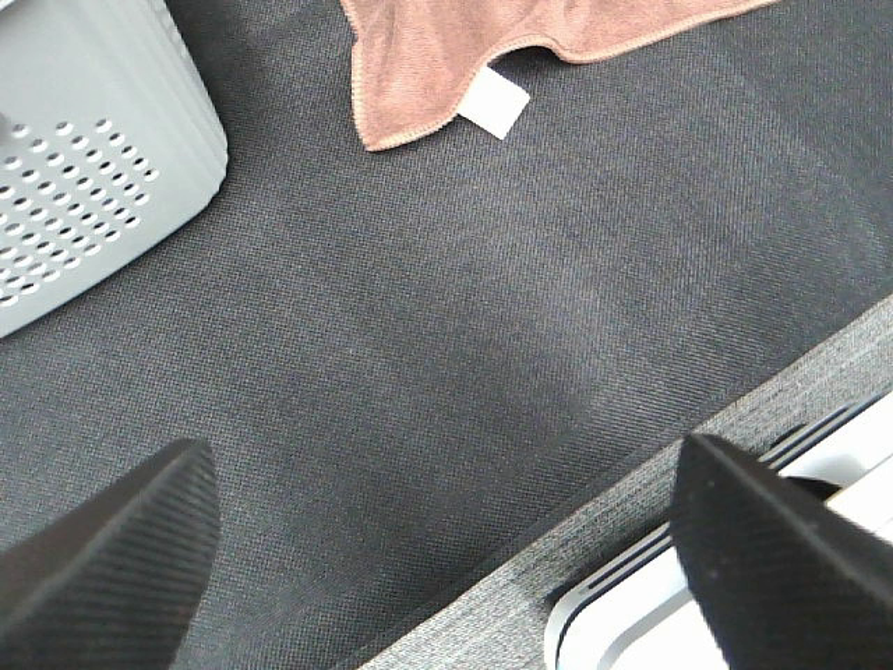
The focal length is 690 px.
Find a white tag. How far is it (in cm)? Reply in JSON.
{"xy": [494, 101], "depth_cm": 35.2}
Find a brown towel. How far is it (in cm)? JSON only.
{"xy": [420, 49], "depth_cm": 36.0}
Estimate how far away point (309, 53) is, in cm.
37.2
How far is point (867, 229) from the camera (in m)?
0.334
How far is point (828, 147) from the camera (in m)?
0.347
